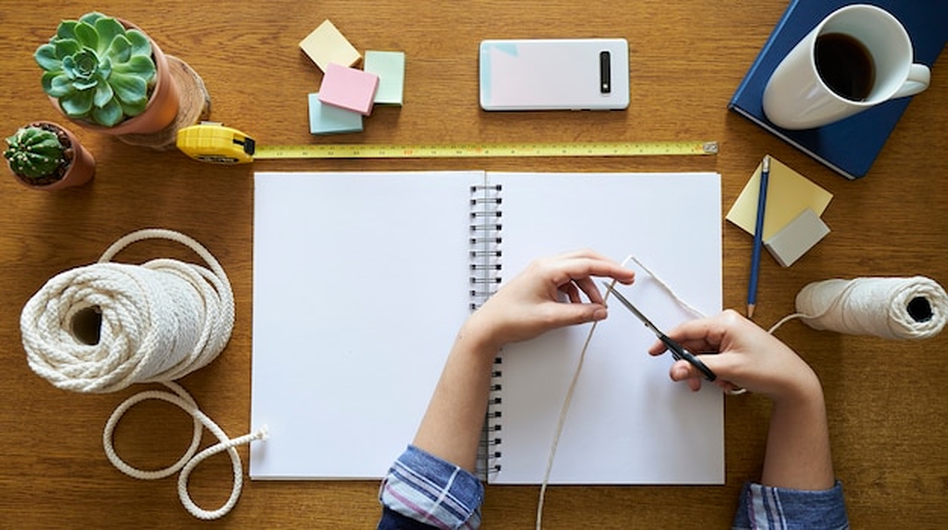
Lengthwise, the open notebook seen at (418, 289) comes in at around 17.7 inches.
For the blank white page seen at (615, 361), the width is 8.0 inches.
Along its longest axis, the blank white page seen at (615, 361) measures 11.8 inches.
